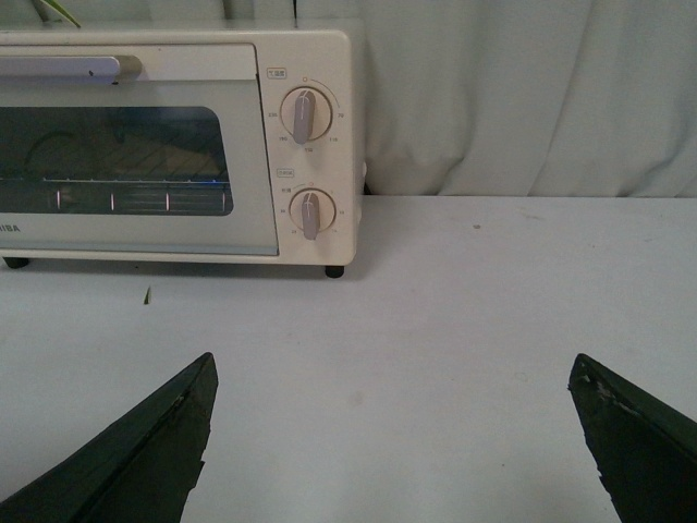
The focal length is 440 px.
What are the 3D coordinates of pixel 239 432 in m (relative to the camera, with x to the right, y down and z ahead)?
(-0.069, 0.104, 0.271)

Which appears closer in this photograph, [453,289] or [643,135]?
[453,289]

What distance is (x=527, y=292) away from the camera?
404 millimetres

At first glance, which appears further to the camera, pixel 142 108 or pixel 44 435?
pixel 142 108

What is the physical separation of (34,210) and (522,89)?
0.51 metres

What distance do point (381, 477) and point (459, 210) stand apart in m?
0.39

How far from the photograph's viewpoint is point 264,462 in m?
0.25

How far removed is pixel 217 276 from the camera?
16.74 inches

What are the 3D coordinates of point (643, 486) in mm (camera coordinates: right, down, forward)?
(54, 40, 78)

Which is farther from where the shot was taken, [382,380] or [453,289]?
[453,289]

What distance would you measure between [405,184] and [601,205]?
0.855 ft

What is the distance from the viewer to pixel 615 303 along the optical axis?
0.39 m

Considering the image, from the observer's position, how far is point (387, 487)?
9.42 inches

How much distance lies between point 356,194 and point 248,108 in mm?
108

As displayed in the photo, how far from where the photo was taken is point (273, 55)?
28.7cm

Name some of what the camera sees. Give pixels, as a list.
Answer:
- oven (173, 142)

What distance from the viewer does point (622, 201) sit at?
0.58m

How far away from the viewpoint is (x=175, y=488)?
8.1 centimetres
